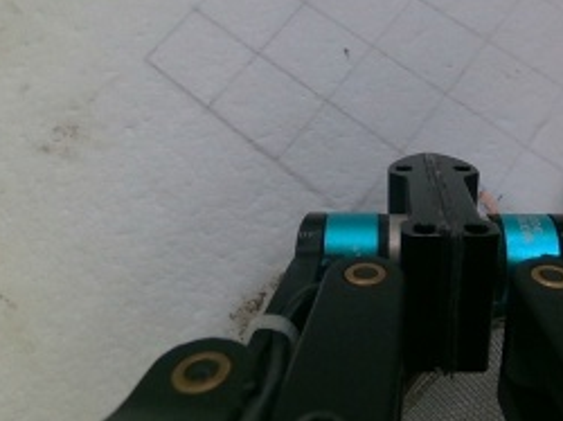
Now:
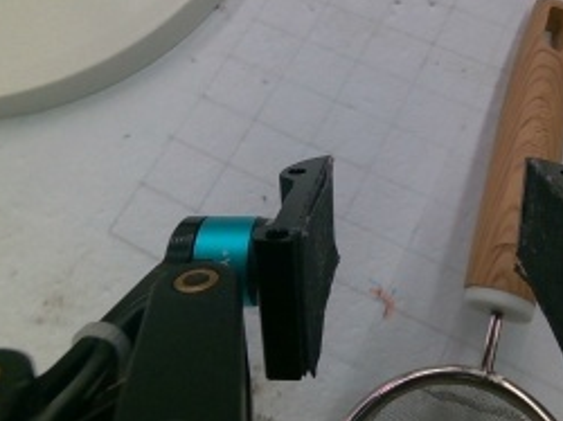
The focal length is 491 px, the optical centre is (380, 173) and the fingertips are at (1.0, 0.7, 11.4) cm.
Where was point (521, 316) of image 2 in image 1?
out of view
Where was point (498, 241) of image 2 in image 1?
out of view
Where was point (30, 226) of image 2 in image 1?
[53, 36]
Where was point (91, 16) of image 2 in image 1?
out of view
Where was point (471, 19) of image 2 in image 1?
out of view
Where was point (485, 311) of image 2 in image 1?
out of view
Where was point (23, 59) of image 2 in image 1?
out of view
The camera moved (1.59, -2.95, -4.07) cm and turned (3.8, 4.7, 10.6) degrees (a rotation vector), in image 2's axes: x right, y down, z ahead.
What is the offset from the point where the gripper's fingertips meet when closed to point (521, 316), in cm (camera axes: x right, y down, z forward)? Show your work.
In image 1: out of view, so can't triangulate
Depth by eye ~ 13.6 cm
Right of the camera = (x - centre x) * depth / focal length = (521 - 380) * 13.6 / 491 = 3.9 cm
Down from the camera = (y - centre y) * depth / focal length = (316 - 173) * 13.6 / 491 = 4.0 cm
Offset = (right, down, depth) - fingertips = (3.9, 4.0, 13.6) - (1.0, 0.7, 11.4) = (2.9, 3.3, 2.2) cm
Would closing now pinch that exact spot? no
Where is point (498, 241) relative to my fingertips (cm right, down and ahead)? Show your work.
In image 1: out of view, so can't triangulate
Depth by eye ~ 14.0 cm
Right of the camera = (x - centre x) * depth / focal length = (498 - 380) * 14.0 / 491 = 3.4 cm
Down from the camera = (y - centre y) * depth / focal length = (241 - 173) * 14.0 / 491 = 1.9 cm
Offset = (right, down, depth) - fingertips = (3.4, 1.9, 14.0) - (1.0, 0.7, 11.4) = (2.4, 1.2, 2.6) cm
Would closing now pinch that exact spot? no
